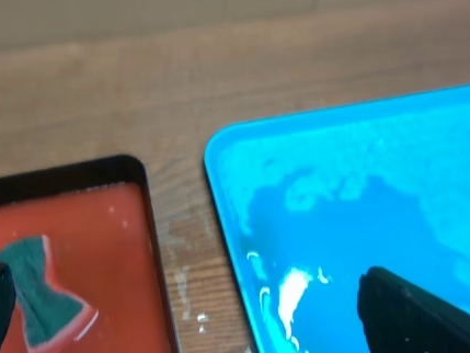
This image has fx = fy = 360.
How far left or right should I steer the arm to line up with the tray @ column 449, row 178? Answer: That's 265 millimeters to the right.
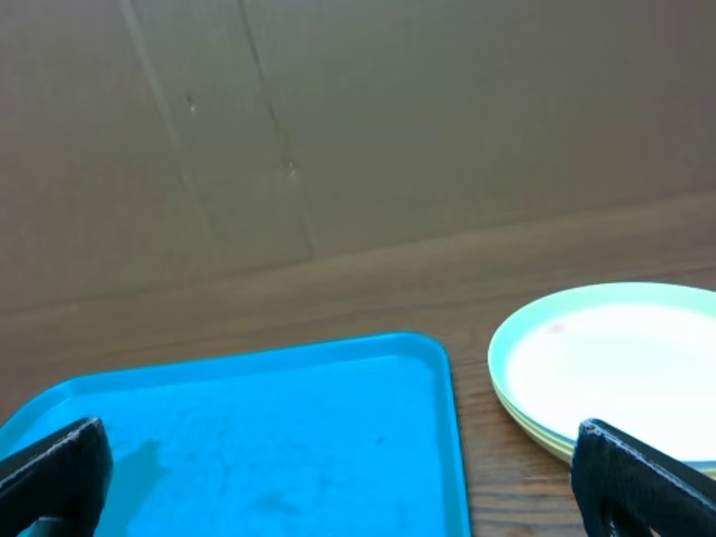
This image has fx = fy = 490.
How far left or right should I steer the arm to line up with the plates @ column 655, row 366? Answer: That's 214 millimeters to the right.
